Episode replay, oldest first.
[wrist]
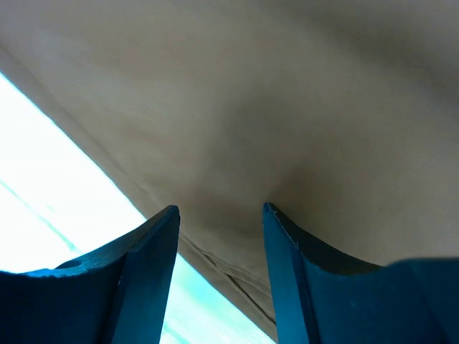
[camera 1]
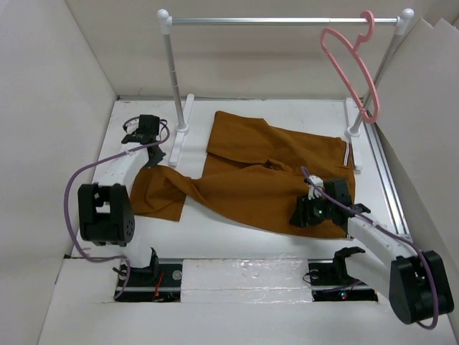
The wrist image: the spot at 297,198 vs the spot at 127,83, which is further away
the spot at 127,83
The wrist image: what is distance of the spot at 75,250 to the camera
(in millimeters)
245 mm
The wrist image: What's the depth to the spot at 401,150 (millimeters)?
120 mm
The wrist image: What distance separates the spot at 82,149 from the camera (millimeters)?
210 mm
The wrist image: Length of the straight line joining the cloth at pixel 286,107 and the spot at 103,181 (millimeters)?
146 mm
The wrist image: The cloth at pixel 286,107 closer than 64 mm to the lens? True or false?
false
